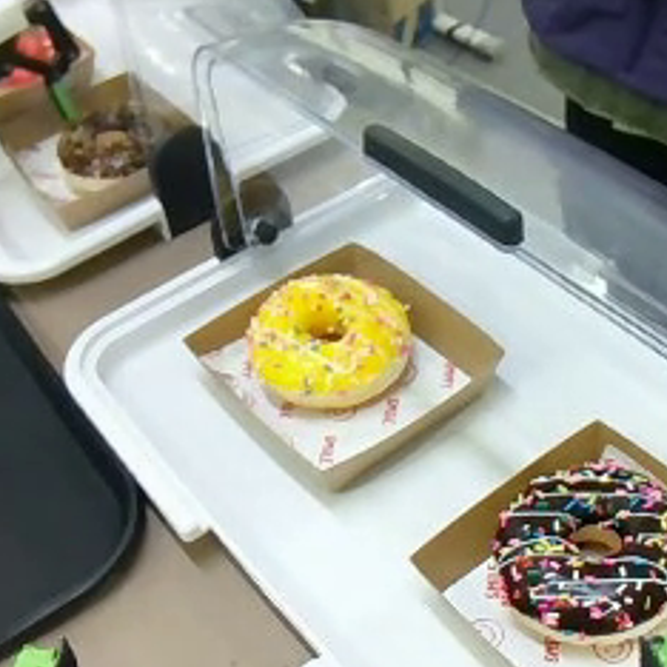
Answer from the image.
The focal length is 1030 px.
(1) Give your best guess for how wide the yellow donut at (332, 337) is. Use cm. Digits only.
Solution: 9.1
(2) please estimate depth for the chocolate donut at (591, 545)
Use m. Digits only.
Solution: 0.466
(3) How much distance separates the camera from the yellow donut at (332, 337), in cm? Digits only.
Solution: 60.0
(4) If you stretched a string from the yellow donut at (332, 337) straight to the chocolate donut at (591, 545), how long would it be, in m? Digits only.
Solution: 0.210
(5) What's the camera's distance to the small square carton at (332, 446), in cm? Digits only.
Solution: 55.8
